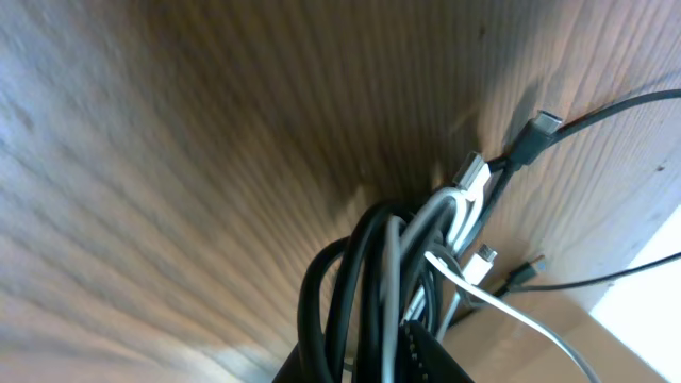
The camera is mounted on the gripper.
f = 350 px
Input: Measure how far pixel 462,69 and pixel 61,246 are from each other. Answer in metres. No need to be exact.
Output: 0.11
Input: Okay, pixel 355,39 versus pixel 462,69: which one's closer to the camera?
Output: pixel 355,39
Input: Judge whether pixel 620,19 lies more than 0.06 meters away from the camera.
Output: Yes.
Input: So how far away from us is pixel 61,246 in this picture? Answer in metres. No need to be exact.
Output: 0.07
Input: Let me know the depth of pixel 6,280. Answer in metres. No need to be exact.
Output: 0.07
